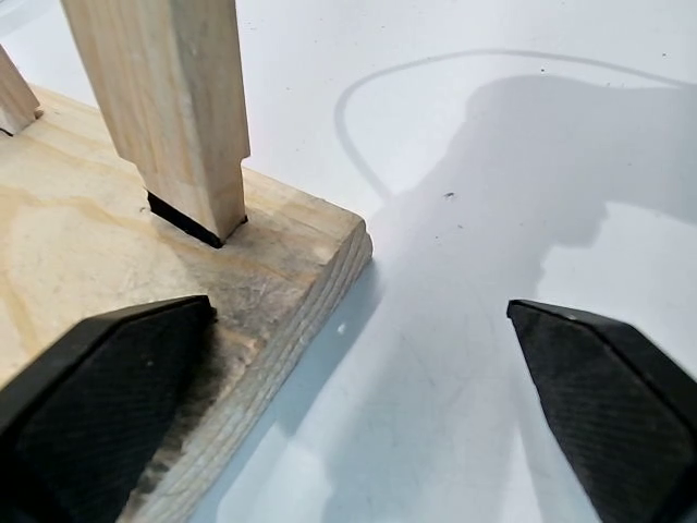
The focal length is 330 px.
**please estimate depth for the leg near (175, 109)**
~3.0 inches.

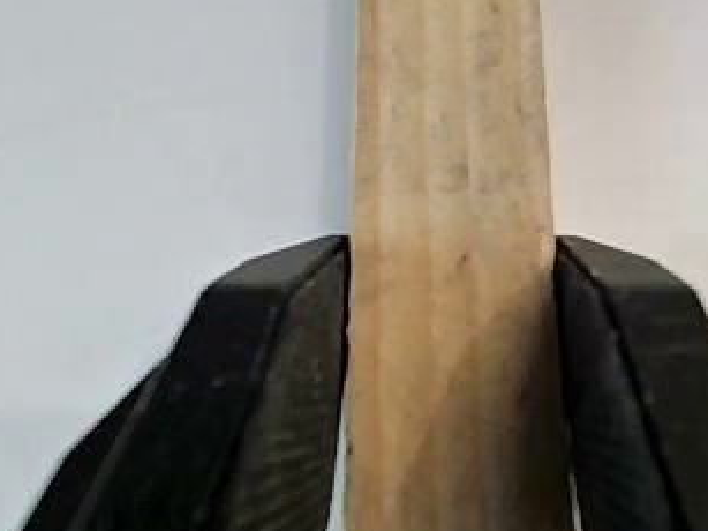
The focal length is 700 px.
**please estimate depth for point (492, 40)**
~3.7 inches.

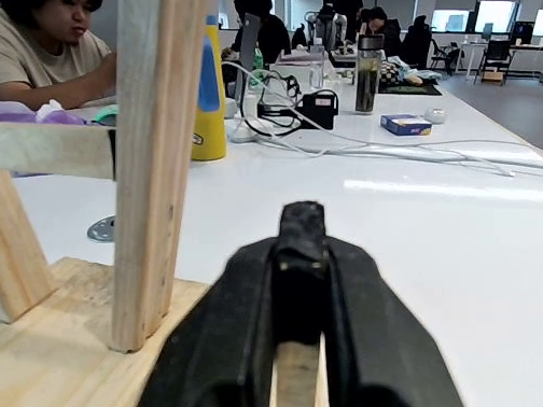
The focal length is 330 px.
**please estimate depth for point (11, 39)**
~38.3 inches.

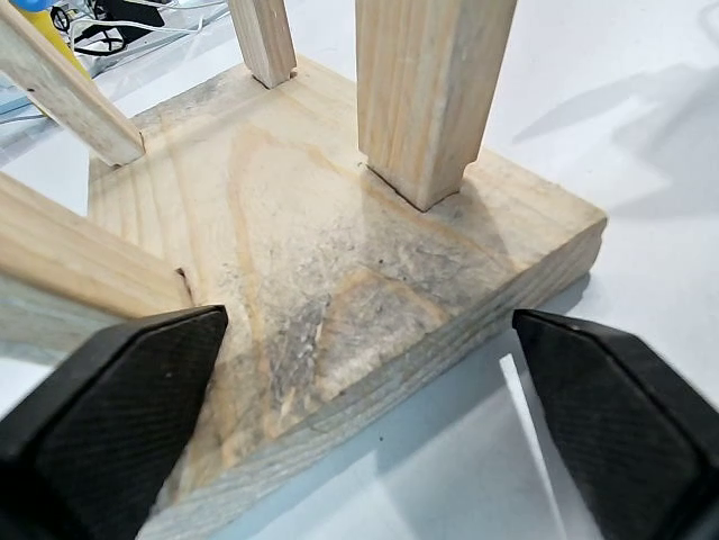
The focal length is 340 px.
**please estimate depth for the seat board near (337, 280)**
~3.8 inches.

